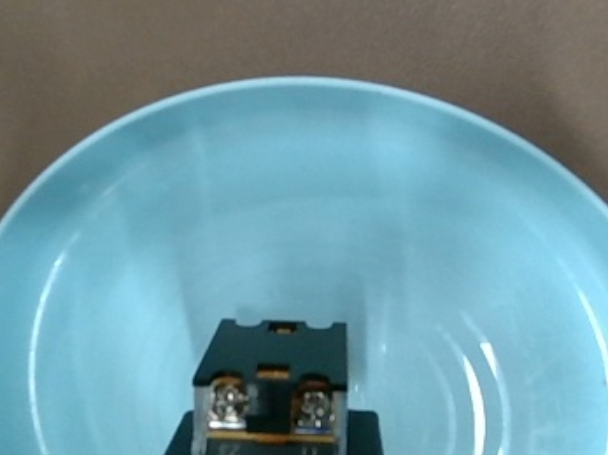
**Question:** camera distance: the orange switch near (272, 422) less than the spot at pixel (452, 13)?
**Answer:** yes

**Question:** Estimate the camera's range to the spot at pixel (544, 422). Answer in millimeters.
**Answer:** 171 mm

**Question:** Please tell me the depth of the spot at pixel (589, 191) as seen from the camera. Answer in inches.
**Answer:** 5.7 in

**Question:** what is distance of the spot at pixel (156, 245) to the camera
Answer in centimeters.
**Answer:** 17.3 cm

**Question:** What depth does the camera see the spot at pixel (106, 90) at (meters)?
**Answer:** 0.169 m

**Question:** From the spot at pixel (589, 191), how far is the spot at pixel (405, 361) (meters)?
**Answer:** 0.062 m

